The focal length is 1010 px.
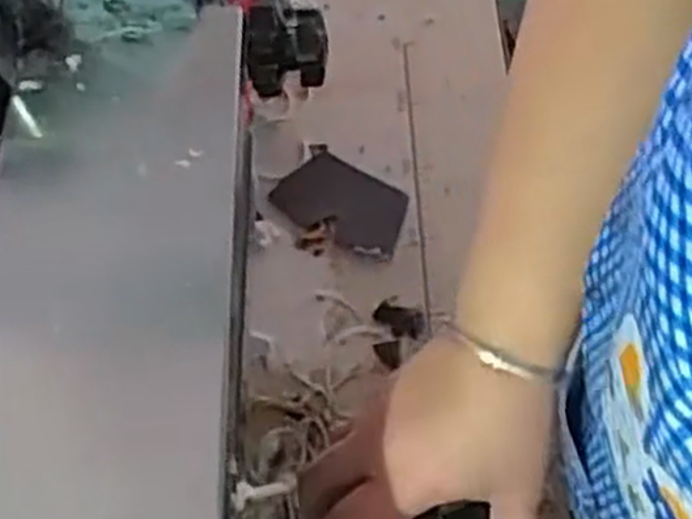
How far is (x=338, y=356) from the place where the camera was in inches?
22.62

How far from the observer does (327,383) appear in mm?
567

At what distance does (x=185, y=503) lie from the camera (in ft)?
1.966

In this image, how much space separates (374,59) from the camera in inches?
26.30

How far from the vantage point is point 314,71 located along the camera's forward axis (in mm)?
476

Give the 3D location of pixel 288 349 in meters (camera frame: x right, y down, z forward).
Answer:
(-0.034, 0.050, 0.577)

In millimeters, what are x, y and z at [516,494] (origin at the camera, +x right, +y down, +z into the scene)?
(71, 98, 428)

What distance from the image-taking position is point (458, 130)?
64.0 centimetres

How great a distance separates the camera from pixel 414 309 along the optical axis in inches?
22.97

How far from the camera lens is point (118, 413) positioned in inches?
23.21

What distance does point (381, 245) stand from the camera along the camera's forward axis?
599mm

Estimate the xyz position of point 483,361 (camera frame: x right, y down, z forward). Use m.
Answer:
(0.056, 0.041, 0.415)
